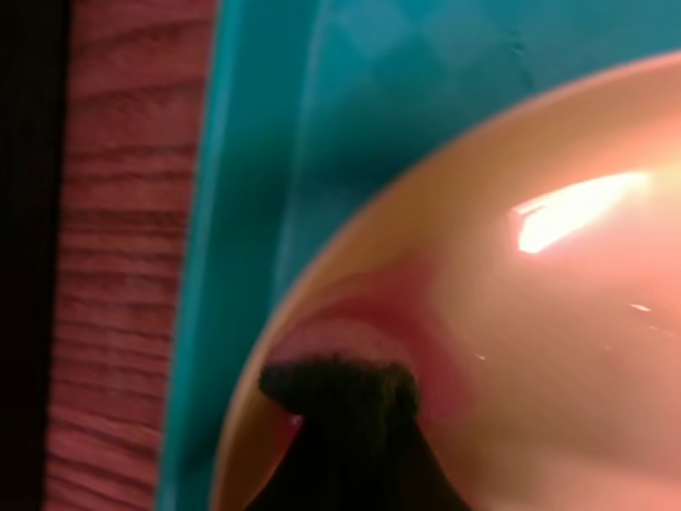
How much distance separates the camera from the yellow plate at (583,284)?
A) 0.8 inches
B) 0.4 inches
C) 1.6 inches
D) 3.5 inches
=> D) 3.5 inches
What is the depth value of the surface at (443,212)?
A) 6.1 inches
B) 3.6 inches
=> B) 3.6 inches
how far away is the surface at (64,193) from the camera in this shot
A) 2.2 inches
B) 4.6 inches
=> B) 4.6 inches
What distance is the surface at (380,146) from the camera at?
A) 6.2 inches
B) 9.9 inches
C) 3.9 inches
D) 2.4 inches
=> C) 3.9 inches
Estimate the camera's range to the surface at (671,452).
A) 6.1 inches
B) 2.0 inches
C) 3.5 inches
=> C) 3.5 inches
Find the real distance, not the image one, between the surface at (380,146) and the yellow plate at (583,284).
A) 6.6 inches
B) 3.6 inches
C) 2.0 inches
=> C) 2.0 inches
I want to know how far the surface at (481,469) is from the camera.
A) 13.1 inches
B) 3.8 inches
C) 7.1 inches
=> B) 3.8 inches
